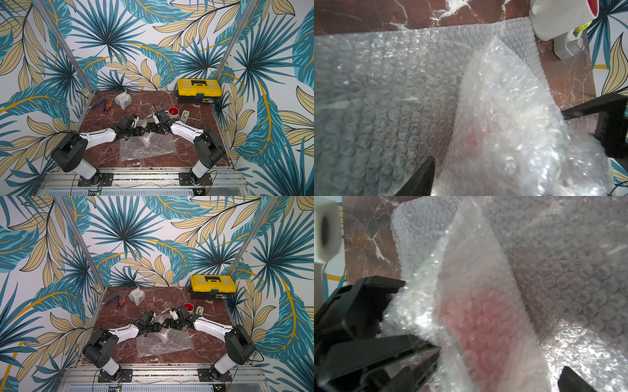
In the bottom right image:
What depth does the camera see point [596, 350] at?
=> about 0.117 meters
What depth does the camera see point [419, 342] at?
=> about 0.109 meters
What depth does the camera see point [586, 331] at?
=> about 0.120 meters
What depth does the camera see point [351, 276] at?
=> about 0.476 meters
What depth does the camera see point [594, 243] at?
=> about 0.108 meters
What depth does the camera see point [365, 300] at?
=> about 0.153 meters
